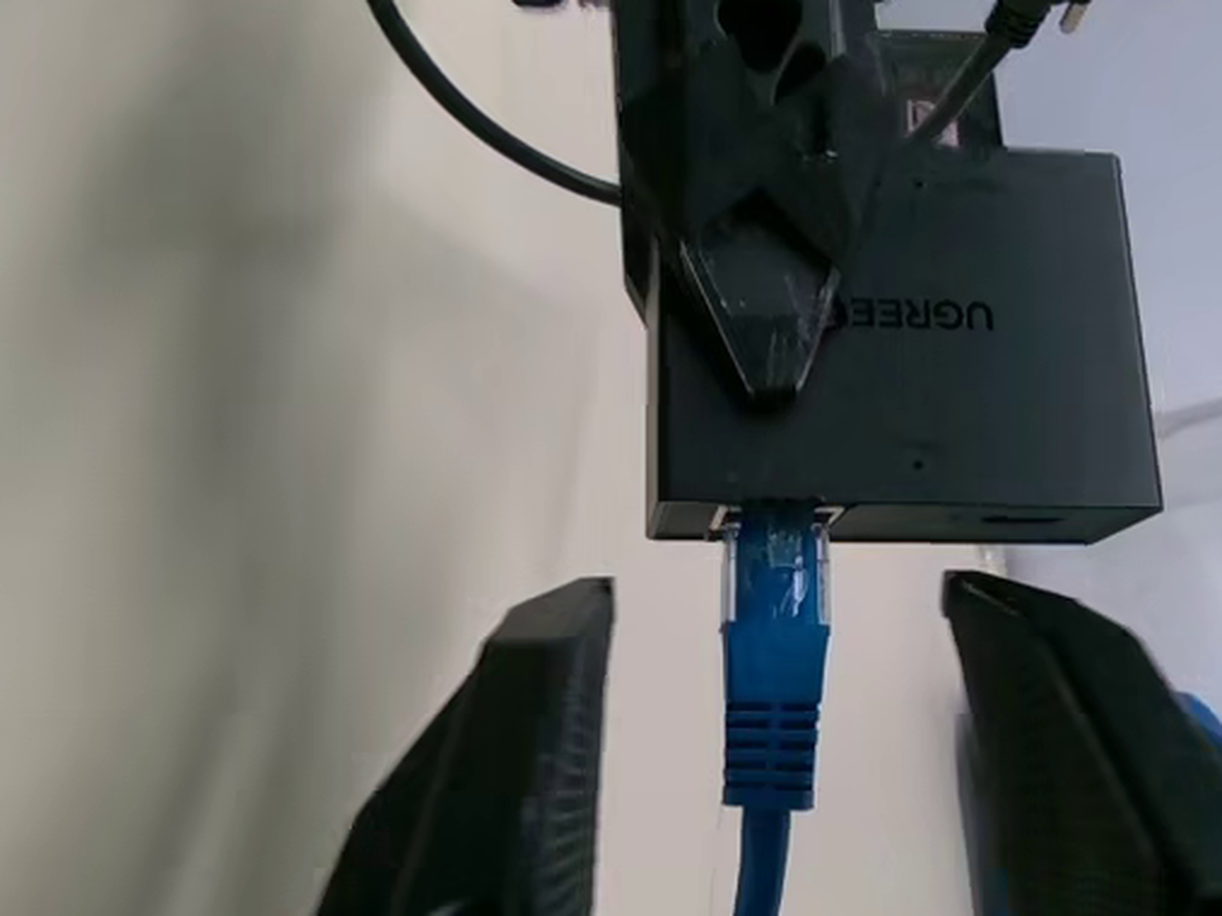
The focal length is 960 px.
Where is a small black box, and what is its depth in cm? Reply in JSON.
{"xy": [970, 410], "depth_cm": 11.5}
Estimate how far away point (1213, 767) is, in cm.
6.5
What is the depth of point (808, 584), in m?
0.109
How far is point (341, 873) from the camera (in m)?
0.066
